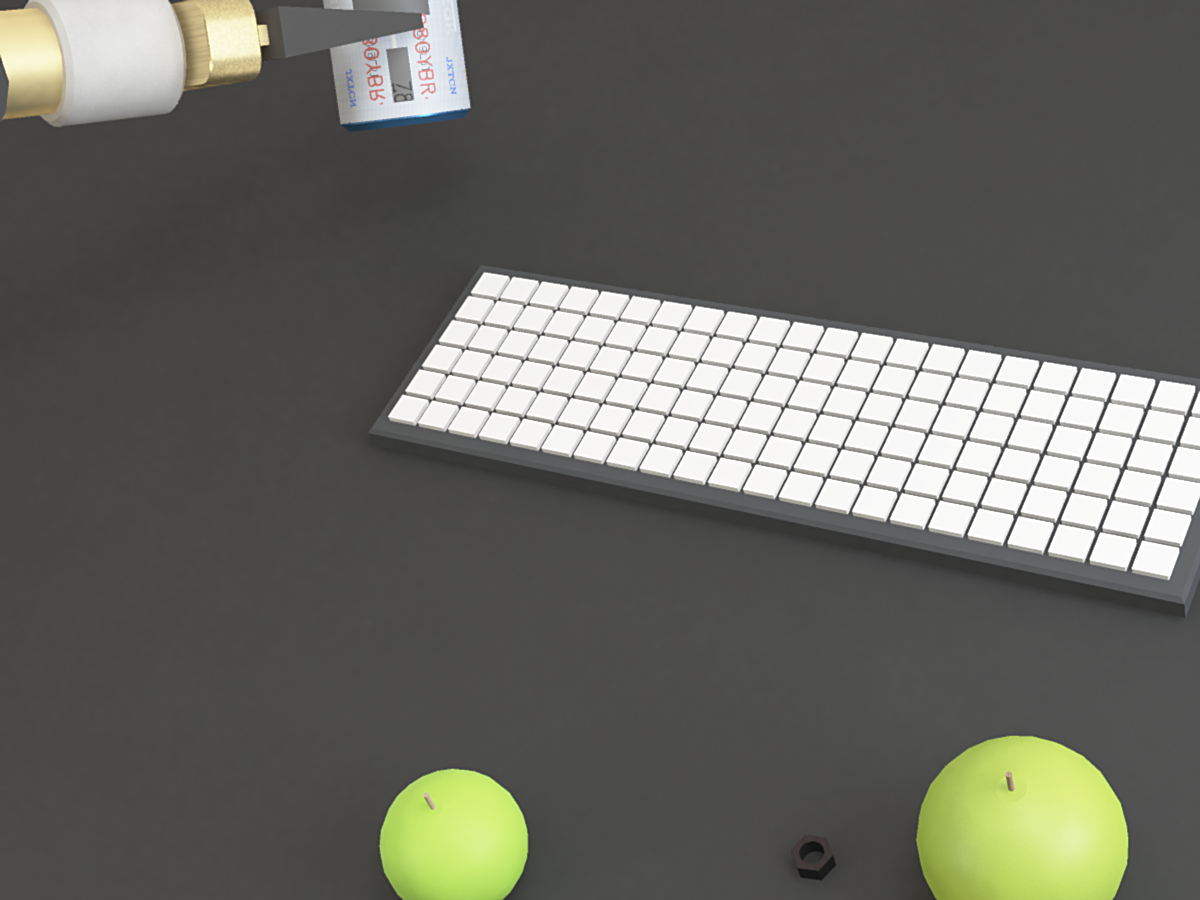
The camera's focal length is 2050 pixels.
Depth comparison between the keyboard located at 821,431 and the nut located at 809,847: which is farther?
the keyboard
Which is the far one, point 61,137 or point 864,654?
point 61,137
I'm wondering how far point 1009,526 is from the keyboard located at 821,431. Answer in millimeters.
111 millimeters
Ranking point 1002,490 and point 986,759 by distance from the camera, which comes out farther?
point 1002,490
Estimate how far from the lens point 607,437 is. Answer in millimeters.
1035 millimeters
Report the point-to-point distance between the nut located at 809,847 and point 864,654. Answer in millimeters.
103 millimeters
From this vantage point, how far off is point 1009,526 (millimeters)?
936 millimeters
camera to point 469,512 distance pls
Answer in millimeters.
1048 millimeters
